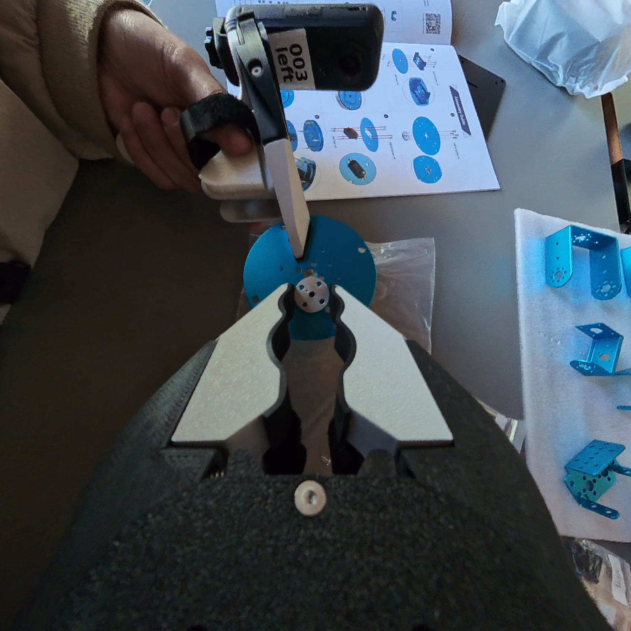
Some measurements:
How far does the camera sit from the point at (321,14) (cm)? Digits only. 17.7
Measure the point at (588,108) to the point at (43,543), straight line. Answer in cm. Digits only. 72.1
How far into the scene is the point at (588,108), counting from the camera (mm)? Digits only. 360
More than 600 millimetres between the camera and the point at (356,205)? no
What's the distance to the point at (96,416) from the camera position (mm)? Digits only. 193
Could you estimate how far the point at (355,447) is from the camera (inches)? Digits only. 2.9
